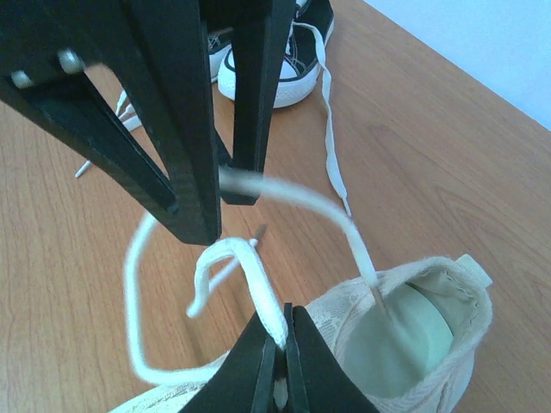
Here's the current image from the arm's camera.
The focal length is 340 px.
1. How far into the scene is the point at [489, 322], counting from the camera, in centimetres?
13 cm.
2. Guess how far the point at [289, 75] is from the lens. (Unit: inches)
13 in.
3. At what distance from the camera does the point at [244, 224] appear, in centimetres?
25 cm.
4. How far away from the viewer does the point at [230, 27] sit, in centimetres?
10 cm.
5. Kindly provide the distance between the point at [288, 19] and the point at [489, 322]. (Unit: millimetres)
131 mm.
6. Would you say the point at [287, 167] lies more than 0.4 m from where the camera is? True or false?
False.
